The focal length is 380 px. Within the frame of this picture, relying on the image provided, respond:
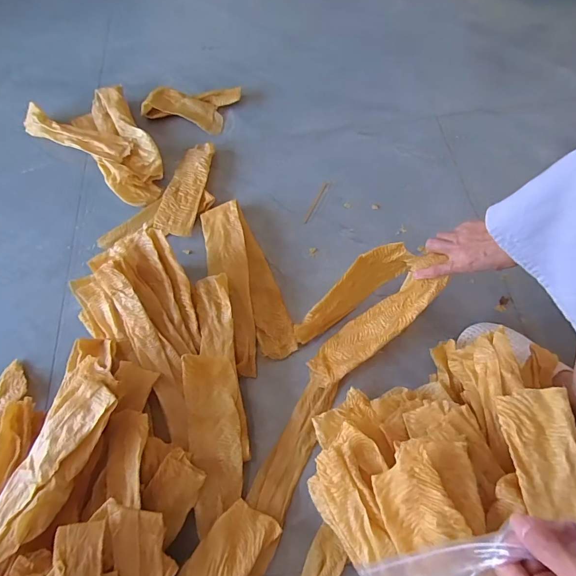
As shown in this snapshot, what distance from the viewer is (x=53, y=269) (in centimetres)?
72.5

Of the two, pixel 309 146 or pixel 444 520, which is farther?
pixel 309 146

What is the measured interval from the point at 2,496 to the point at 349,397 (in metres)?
0.45

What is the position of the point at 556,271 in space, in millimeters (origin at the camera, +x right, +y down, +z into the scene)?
(245, -15, 339)

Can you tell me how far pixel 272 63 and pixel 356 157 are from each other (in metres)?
0.38

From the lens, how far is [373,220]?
0.73 m

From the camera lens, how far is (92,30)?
1.14 meters

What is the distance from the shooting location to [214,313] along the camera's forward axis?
0.60 m

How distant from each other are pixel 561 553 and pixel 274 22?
1.16 m

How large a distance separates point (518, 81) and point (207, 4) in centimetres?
84.3

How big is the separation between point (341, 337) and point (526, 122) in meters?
0.65

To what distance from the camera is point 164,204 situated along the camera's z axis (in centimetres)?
74.6

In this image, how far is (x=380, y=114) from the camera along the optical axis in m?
0.84

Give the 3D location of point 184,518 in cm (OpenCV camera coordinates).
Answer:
(-13.7, 30.5, 50.9)

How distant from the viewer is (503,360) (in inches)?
18.58

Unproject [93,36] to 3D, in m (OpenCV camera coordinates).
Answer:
(-0.563, -0.731, 1.118)

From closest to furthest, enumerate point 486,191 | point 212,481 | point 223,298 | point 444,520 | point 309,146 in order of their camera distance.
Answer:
point 444,520, point 212,481, point 223,298, point 486,191, point 309,146

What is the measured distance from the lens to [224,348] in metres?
0.59

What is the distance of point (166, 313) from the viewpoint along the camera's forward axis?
0.60m

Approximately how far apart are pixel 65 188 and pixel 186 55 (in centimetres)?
49.7

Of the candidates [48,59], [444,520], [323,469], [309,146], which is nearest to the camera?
[444,520]

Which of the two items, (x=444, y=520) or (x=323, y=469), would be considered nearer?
(x=444, y=520)

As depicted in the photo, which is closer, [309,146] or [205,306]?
[205,306]
